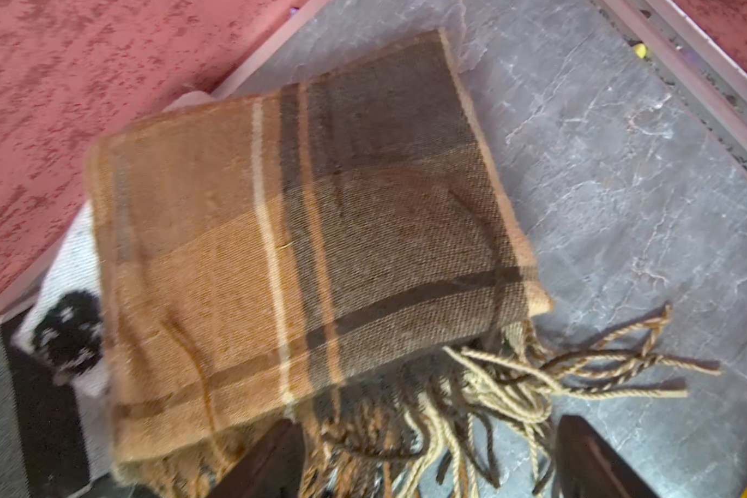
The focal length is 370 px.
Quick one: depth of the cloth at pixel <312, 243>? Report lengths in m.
approximately 0.221 m

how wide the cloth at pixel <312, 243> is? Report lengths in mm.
approximately 265 mm

